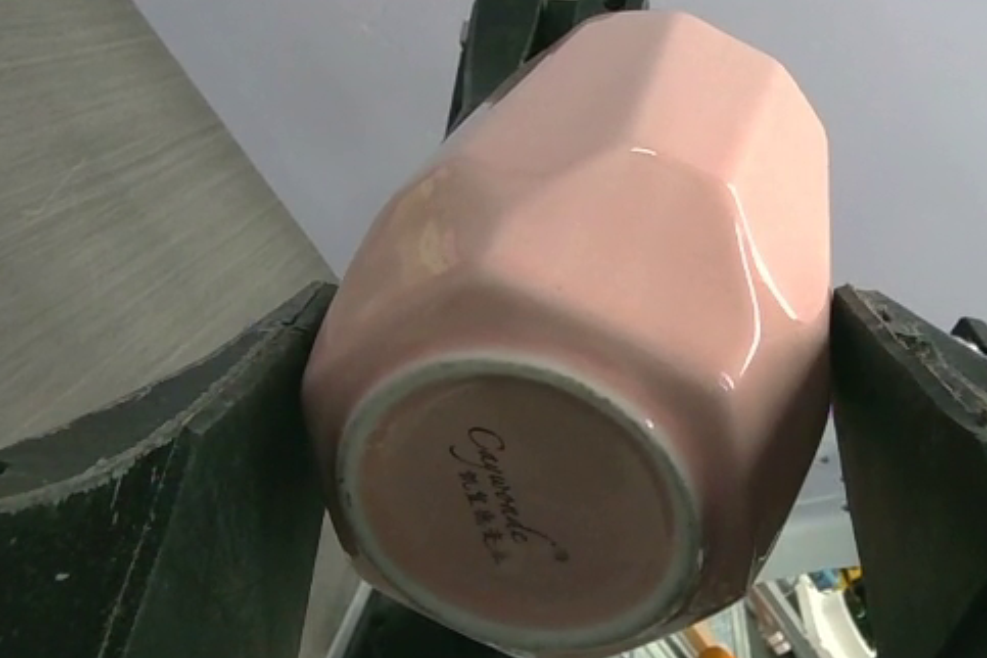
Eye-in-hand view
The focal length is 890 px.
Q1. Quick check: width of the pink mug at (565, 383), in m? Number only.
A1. 0.068

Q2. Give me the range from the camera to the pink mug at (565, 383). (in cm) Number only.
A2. 9.8

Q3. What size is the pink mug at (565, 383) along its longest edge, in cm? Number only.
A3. 11.0

